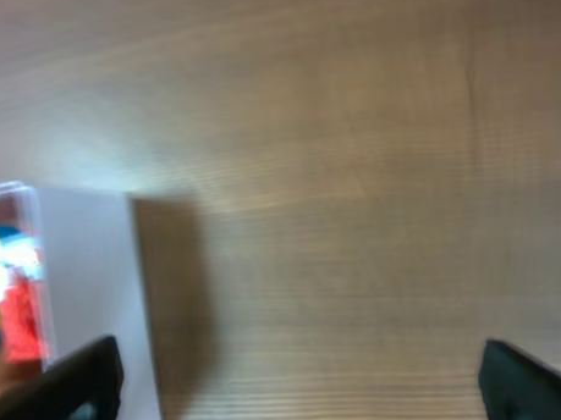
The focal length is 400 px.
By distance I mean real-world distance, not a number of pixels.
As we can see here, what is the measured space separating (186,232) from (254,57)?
135 mm

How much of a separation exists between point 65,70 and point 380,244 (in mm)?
280

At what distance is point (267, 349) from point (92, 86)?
242 mm

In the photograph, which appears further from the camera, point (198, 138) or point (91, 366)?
point (198, 138)

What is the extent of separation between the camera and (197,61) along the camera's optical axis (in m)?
0.294

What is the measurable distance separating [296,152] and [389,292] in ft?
0.371

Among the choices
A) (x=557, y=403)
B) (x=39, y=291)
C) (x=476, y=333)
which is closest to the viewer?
(x=557, y=403)

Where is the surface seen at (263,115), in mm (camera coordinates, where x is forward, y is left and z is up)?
(280, 12, 67)

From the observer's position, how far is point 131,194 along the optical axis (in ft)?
1.005

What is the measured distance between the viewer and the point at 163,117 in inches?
11.84

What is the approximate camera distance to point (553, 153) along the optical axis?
23.2cm

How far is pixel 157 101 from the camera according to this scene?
30.3 centimetres

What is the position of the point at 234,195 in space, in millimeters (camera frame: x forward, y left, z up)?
(285, 32, 10)

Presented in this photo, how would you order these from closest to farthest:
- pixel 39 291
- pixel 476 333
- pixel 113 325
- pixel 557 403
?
pixel 557 403 < pixel 39 291 < pixel 476 333 < pixel 113 325

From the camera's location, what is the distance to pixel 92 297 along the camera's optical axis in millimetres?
255

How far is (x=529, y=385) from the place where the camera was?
2.78 inches

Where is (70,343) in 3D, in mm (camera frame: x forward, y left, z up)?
(232, 119, -76)

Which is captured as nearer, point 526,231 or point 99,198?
point 526,231

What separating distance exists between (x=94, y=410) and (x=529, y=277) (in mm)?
244

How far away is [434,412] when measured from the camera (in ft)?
0.810

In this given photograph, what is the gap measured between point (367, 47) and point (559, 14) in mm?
118

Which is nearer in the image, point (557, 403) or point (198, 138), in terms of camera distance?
point (557, 403)

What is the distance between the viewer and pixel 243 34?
0.285 meters
